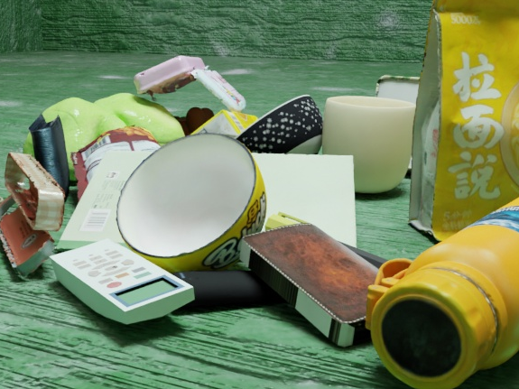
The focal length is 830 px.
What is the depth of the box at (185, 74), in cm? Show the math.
Edges: (134, 78), (245, 99)
True span across the view: about 14.9 cm
Span in pixels = sqrt((245 - 134)^2 + (99 - 78)^2) = 113 px
Depth = focal length * true span / span in pixels = 830 * 14.9 / 113 = 109.4 cm
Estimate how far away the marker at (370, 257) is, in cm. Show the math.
Edges: (267, 219), (386, 259)
True span across the view: about 9.9 cm
Span in pixels = sqrt((386 - 267)^2 + (259 - 219)^2) = 126 px
Depth = focal length * true span / span in pixels = 830 * 9.9 / 126 = 65.2 cm
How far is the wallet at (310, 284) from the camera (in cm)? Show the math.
Edges: (249, 235), (366, 338)
True span across the view: about 10.6 cm
Span in pixels = sqrt((366 - 249)^2 + (338 - 235)^2) = 156 px
Depth = focal length * true span / span in pixels = 830 * 10.6 / 156 = 56.4 cm
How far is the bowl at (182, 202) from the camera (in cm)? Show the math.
Edges: (117, 203), (266, 203)
True span across the view: about 11.7 cm
Span in pixels = 266 - 117 = 149 px
Depth = focal length * true span / span in pixels = 830 * 11.7 / 149 = 65.2 cm
